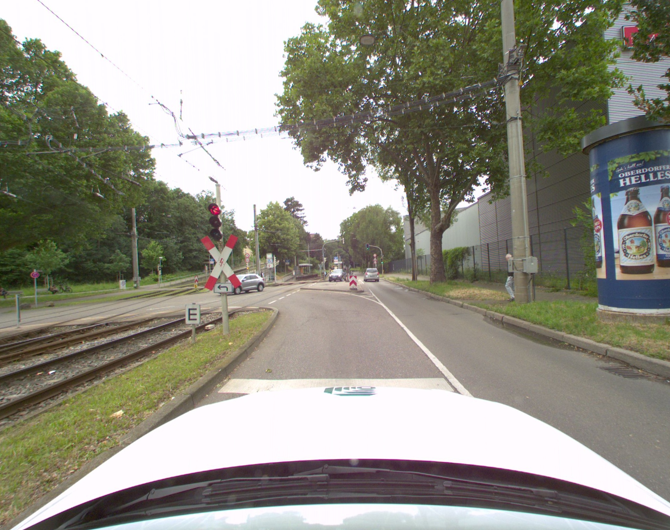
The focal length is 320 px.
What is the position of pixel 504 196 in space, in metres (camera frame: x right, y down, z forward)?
(7.79, -3.10, 14.30)

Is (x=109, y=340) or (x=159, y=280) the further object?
(x=159, y=280)

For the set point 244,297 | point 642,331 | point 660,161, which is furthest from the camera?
point 244,297

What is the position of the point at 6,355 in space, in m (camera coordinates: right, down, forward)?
(-7.32, 2.00, 7.32)

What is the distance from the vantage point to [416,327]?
8.25 m

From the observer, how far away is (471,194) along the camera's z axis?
1838cm

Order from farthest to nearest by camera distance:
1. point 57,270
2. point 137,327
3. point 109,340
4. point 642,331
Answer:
1. point 57,270
2. point 137,327
3. point 109,340
4. point 642,331

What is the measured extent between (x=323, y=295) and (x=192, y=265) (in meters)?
57.8

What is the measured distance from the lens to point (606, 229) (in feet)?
22.0

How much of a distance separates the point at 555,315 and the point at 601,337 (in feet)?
6.76

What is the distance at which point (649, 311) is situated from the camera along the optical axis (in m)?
6.17

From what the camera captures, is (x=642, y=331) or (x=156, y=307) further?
(x=156, y=307)

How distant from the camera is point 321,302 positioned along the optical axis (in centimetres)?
1512

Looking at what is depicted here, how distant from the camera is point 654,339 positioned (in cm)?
510

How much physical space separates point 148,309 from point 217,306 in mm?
4074

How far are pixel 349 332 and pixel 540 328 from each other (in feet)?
14.7

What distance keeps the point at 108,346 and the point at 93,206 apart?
2352cm

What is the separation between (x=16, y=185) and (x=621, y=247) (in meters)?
30.3

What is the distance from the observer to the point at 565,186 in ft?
55.2

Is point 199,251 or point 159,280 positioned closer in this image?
point 159,280

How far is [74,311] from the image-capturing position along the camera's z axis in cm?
1858

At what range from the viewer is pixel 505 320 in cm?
886

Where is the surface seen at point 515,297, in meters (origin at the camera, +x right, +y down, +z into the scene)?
(6.06, 1.07, 10.40)
